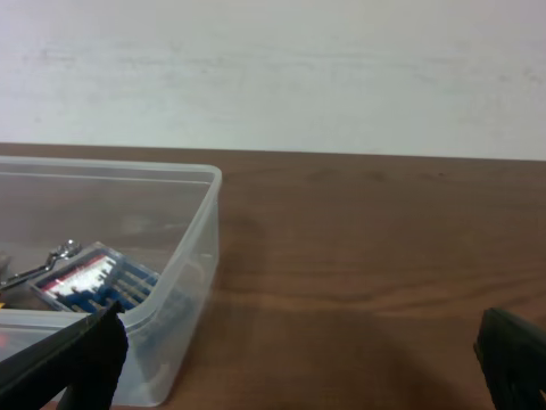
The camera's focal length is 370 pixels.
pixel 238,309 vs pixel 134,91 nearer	Pixel 238,309.
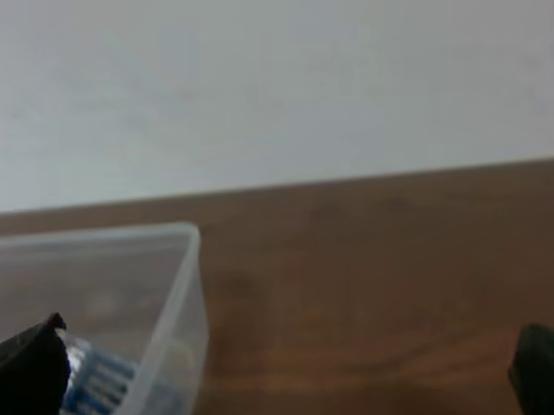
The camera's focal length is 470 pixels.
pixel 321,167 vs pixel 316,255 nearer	Pixel 316,255.
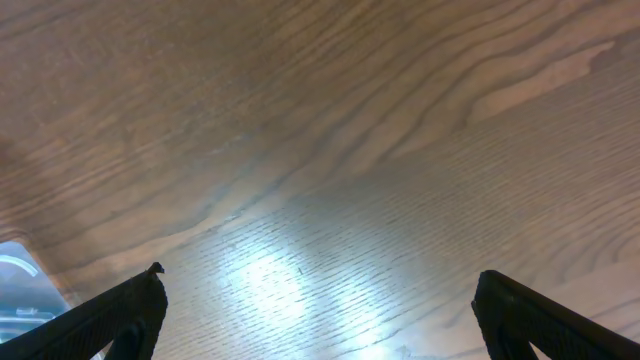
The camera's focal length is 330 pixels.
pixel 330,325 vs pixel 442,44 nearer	Pixel 442,44.
